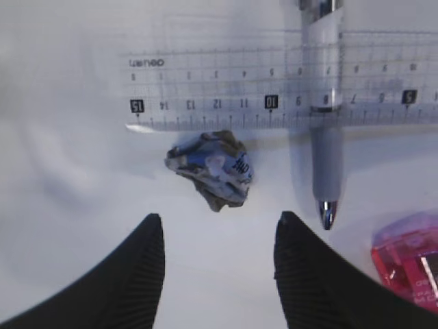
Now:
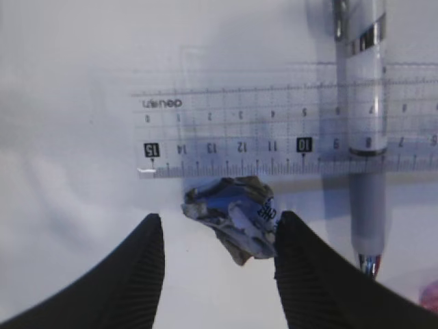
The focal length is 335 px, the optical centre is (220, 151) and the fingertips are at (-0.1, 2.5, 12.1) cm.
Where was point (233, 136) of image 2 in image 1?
[209, 93]
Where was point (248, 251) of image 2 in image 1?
[222, 196]
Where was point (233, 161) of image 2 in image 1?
[210, 117]
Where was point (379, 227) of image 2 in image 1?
[336, 177]
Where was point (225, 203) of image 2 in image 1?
[203, 157]
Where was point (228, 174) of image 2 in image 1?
[205, 129]
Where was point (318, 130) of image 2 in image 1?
[283, 89]
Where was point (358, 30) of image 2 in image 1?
[319, 0]
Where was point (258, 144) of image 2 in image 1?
[231, 101]
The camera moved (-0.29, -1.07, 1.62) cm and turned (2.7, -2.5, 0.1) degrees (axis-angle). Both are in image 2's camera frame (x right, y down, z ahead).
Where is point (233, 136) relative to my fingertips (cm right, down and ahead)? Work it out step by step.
In image 1: (209, 93)
Lens distortion: small
With the camera's turn undone = (209, 93) rotated by (-2.7, 2.5, -0.1) degrees = (224, 109)
Shift in y = 109 - 136 = -27 px
Pixels from centre = 109 - 151 = -42 px
Depth = (focal length · move down - pixels from centre · move ahead) / shift = (335 · (-1.07) - (-42) · 1.62) / (-27) = (-358.45 - (-68.04)) / (-27) = -290.41 / (-27) = 10.8 cm
Right of the camera = (x - centre x) · depth / focal length = (233 - 220) · 10.8 / 335 = 0.4 cm
Down from the camera = (y - centre y) · depth / focal length = (136 - 151) · 10.8 / 335 = -0.5 cm
Offset = (right, down, depth) - fingertips = (0.4, -0.5, 10.8) - (-0.1, 2.5, 12.1) = (0.5, -3.0, -1.3) cm
Is that point where the fingertips would close? no
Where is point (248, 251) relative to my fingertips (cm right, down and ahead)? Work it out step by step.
In image 1: (222, 196)
Lens distortion: small
With the camera's turn undone = (222, 196) rotated by (-2.7, 2.5, -0.1) degrees = (237, 212)
Shift in y = 212 - 251 = -39 px
Pixels from centre = 212 - 151 = 61 px
Depth = (focal length · move down - pixels from centre · move ahead) / shift = (335 · (-1.07) - 61 · 1.62) / (-39) = (-358.45 - 98.82) / (-39) = -457.27 / (-39) = 11.7 cm
Right of the camera = (x - centre x) · depth / focal length = (248 - 220) · 11.7 / 335 = 1.0 cm
Down from the camera = (y - centre y) · depth / focal length = (251 - 151) · 11.7 / 335 = 3.5 cm
Offset = (right, down, depth) - fingertips = (1.0, 3.5, 11.7) - (-0.1, 2.5, 12.1) = (1.1, 1.0, -0.4) cm
Is that point where the fingertips would close? yes
